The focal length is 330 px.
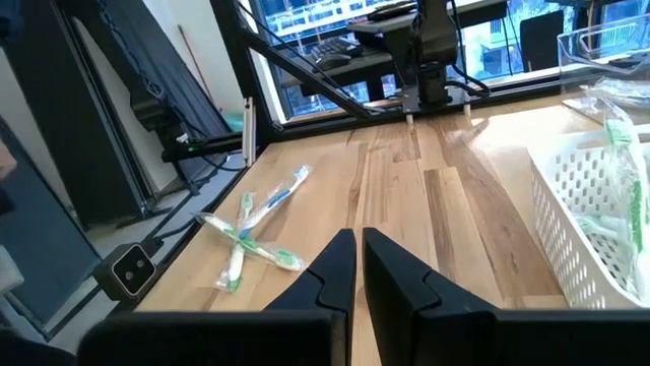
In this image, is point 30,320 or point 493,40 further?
point 493,40

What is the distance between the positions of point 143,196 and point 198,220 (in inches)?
95.49

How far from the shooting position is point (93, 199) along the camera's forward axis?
2432 mm

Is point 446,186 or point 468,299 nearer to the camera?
point 468,299

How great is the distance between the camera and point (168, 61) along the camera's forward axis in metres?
2.754

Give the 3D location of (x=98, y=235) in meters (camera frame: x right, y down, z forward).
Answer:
(-1.674, 0.377, 2.340)

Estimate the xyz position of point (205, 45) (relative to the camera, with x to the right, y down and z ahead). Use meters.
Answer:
(-1.251, -1.368, 3.259)

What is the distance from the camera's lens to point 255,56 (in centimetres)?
65.1

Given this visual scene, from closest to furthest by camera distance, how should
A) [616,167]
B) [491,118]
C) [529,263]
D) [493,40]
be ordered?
[616,167] → [529,263] → [491,118] → [493,40]

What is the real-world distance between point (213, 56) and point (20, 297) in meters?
2.543

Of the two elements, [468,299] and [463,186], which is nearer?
[468,299]

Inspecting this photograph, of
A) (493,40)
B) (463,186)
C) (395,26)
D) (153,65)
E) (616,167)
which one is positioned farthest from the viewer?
(493,40)

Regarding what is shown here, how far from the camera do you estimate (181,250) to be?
1.385 ft

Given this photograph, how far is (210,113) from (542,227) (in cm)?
328.2

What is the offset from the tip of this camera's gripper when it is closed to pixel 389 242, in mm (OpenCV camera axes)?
(6, -2, -18)

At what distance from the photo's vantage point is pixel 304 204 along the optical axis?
0.456 meters

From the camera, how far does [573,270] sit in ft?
0.673

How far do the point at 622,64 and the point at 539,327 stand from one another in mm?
760

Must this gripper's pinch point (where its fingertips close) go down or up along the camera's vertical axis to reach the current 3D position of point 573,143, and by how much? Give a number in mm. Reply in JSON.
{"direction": "up", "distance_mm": 52}

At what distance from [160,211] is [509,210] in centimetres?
257.1

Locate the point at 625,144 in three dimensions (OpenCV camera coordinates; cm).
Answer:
(22.0, -2.8, 24.4)

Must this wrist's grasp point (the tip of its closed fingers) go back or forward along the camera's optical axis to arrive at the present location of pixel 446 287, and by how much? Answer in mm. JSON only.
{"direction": "back", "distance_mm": 44}

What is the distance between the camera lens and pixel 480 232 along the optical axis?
325mm

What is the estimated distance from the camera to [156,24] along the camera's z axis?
2.733 m

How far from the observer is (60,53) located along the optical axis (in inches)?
82.19

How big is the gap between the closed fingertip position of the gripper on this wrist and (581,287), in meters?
0.170

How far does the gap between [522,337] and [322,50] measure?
129.8cm
